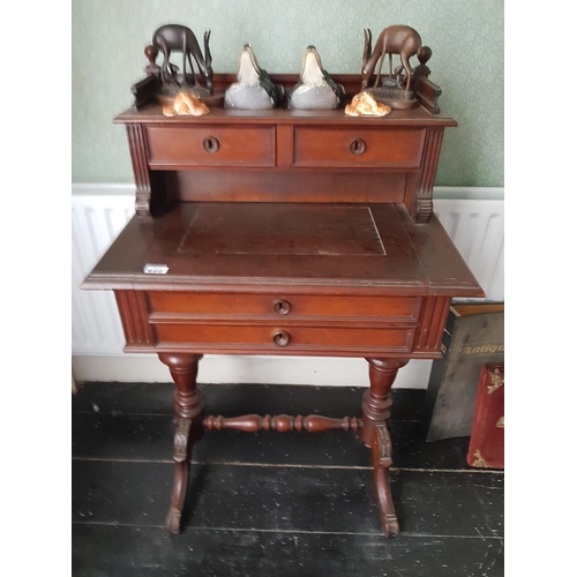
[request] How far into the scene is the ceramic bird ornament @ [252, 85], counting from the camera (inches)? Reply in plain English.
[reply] The ceramic bird ornament @ [252, 85] lies at roughly 53 in from the camera.
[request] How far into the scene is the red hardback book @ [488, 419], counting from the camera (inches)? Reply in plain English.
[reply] The red hardback book @ [488, 419] lies at roughly 64 in from the camera.
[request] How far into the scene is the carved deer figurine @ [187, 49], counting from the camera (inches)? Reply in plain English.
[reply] The carved deer figurine @ [187, 49] lies at roughly 53 in from the camera.
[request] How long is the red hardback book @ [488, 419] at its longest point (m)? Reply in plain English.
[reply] The true length of the red hardback book @ [488, 419], not its pixel size, is 0.22 m.
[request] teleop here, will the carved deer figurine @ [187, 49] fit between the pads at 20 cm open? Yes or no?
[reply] Yes.
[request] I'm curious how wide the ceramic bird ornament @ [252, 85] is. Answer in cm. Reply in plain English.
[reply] The real-world width of the ceramic bird ornament @ [252, 85] is close to 12 cm.
